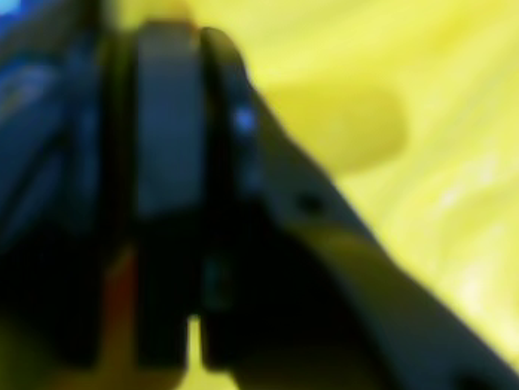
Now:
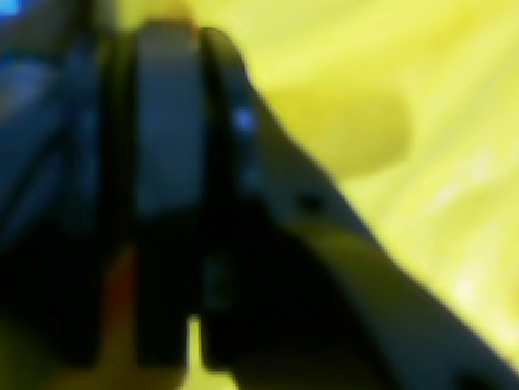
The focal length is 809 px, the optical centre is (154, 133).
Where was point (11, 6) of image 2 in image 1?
[13, 7]
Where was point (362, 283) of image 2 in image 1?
on the gripper
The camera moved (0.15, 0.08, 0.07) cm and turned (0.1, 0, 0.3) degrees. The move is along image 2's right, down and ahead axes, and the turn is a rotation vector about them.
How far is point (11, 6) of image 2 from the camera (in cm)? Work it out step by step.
Match in image 1: (13, 7)
Lens distortion: small
Corrected for the turn = (13, 7) rotated by (-0.1, 0, -0.3) degrees = (12, 9)
Disparity in y = 9 - 6 = 3 px, too small to triangulate
Depth by eye ≈ 12.6 cm
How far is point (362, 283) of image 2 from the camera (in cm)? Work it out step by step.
Match in image 1: it moves with the camera, so can't triangulate
Depth by eye ≈ 7.5 cm
